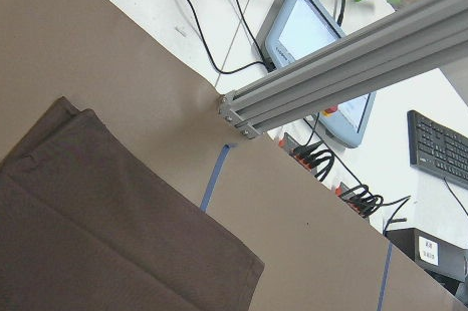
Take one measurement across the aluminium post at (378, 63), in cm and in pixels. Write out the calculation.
True span ≈ 6.4 cm
Endpoints: (365, 27), (387, 86)
Span in the image = sqrt((387 - 365)^2 + (86 - 27)^2) = 63 px
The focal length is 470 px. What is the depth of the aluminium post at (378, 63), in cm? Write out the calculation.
Depth = focal length * true span / span in the image = 470 * 6.4 / 63 = 47.7 cm
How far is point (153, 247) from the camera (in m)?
0.53
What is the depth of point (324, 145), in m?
0.92
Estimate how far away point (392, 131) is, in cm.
110.5
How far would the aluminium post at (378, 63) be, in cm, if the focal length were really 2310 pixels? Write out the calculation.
Depth = focal length * true span / span in the image = 2310 * 6.4 / 63 = 234.7 cm
